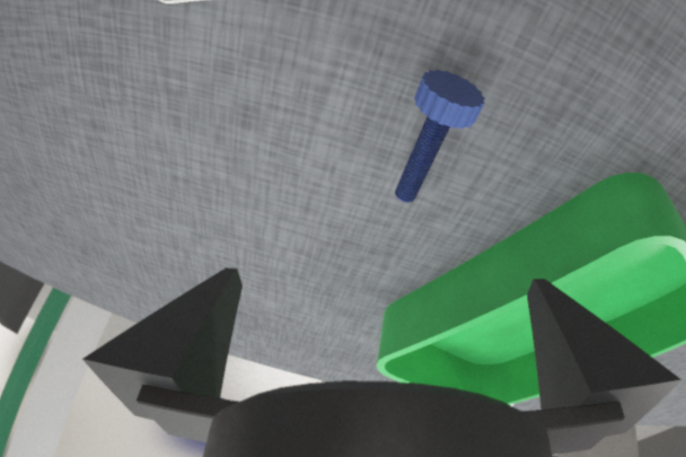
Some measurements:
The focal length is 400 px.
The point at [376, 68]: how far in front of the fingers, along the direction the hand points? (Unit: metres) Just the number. 0.088
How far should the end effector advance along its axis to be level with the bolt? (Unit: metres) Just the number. 0.058
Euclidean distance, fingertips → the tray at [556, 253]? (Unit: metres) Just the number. 0.118
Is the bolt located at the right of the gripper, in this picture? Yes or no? yes
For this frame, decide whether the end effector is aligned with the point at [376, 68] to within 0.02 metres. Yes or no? no
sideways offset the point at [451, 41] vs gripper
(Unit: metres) right: 0.027
